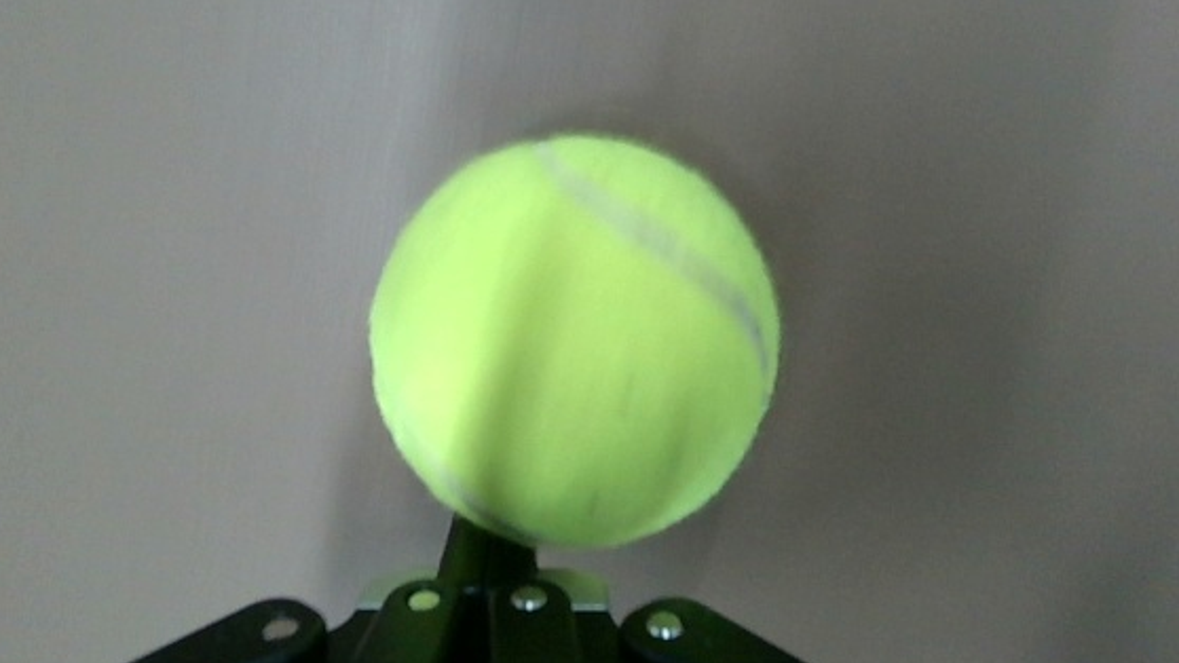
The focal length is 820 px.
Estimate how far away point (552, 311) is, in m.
0.129
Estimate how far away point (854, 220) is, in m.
0.158
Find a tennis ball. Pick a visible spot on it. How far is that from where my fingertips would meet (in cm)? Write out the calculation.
Where the fingertips would meet: pixel (496, 534), depth ≈ 16.4 cm
Tennis ball: pixel (575, 326), depth ≈ 12.9 cm
Ahead = object depth − fingertip depth = 12.9 − 16.4 = -3.5 cm
Right of the fingertips ≈ 1.5 cm
Down from the fingertips ≈ -4.6 cm
Total distance = √(ahead² + right² + down²) = √((-3.5)² + 1.5² + (-4.6)²) = 6.0 cm
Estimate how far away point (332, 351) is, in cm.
16.7
